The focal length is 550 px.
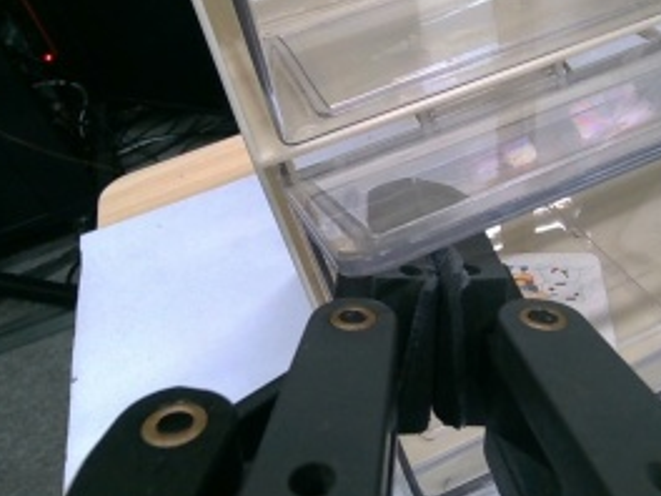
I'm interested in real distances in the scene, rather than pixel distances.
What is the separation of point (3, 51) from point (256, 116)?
3.798 feet

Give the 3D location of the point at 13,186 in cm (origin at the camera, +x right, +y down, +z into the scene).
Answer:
(-66.9, -13.2, 120.7)

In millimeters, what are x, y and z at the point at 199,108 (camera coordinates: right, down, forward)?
(-380, -407, 1612)

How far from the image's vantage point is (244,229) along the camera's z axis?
33.2cm

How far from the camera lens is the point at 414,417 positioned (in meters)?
0.09

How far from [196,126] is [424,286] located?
160.2 centimetres

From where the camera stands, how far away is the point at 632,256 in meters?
0.24

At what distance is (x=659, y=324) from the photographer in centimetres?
21.4

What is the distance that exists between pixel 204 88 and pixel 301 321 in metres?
1.45

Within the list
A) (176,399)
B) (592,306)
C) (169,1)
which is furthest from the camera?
(169,1)

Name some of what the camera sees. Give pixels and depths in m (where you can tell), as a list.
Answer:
- card (557, 274): 0.243 m
- clear drawer (547, 144)

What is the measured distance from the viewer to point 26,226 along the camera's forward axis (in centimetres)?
126.2

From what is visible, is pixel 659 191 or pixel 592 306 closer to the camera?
pixel 592 306

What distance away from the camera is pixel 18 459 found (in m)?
0.96

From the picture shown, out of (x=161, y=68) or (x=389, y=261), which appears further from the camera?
(x=161, y=68)

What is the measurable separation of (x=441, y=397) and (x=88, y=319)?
26.1 centimetres

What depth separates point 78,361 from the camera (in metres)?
0.28

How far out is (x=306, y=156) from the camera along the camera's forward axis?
13.3 cm
